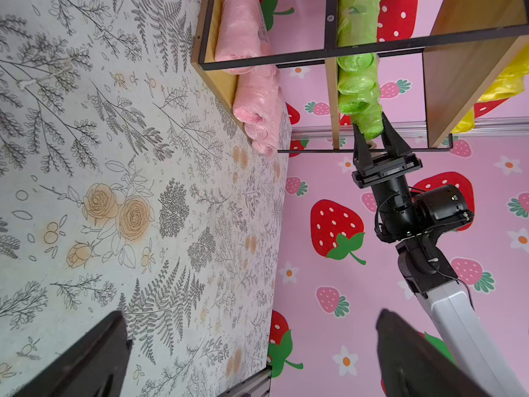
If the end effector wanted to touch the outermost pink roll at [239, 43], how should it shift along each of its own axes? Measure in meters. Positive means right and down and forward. (-0.024, -0.074, 0.319)
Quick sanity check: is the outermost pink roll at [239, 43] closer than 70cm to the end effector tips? yes
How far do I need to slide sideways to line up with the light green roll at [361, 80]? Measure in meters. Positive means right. 0.138
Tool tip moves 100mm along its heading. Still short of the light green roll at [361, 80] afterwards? yes
